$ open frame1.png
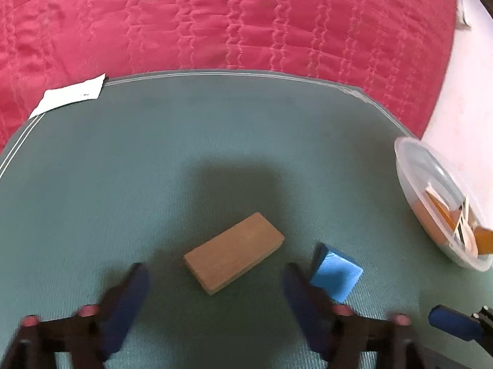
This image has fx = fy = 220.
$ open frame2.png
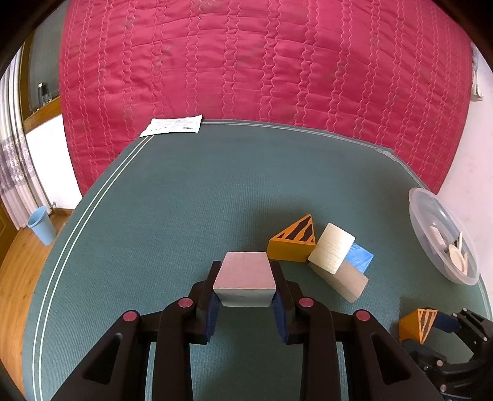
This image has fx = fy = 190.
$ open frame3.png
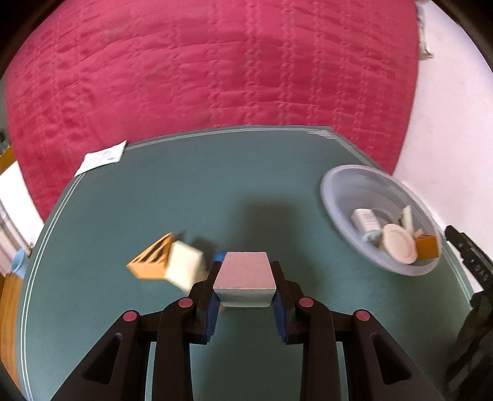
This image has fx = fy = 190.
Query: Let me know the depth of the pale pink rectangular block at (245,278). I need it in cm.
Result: 9.7
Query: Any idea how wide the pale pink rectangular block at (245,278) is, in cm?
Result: 3.1
